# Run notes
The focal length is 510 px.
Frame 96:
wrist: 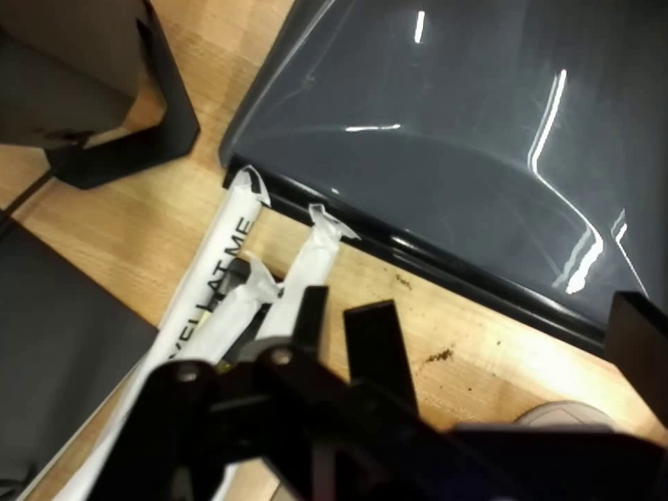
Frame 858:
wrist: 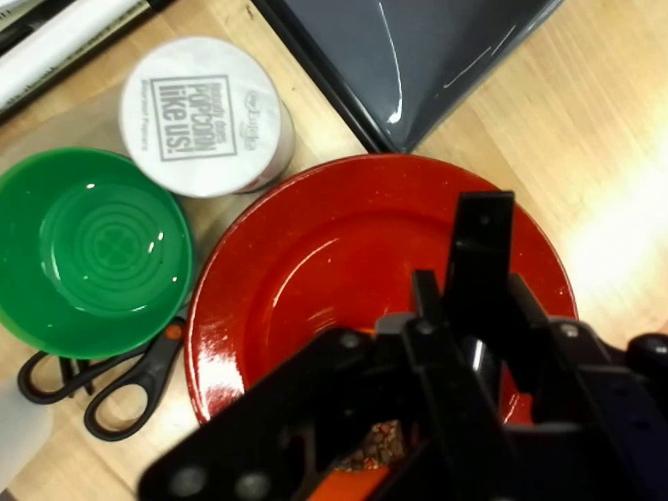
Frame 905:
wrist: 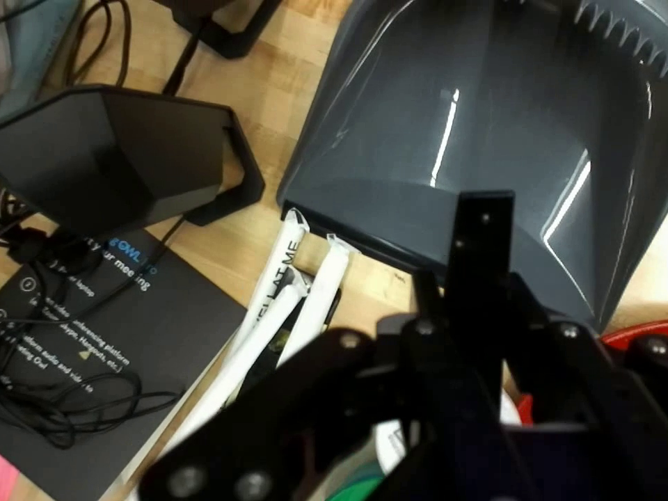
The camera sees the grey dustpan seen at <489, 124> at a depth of 0.327 m.
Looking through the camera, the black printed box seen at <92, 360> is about 0.366 m away.
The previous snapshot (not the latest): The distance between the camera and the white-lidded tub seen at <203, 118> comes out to 0.258 m.
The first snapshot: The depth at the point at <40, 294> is 0.226 m.
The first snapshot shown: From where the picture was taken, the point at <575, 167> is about 0.233 m away.
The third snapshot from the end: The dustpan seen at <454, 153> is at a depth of 0.231 m.
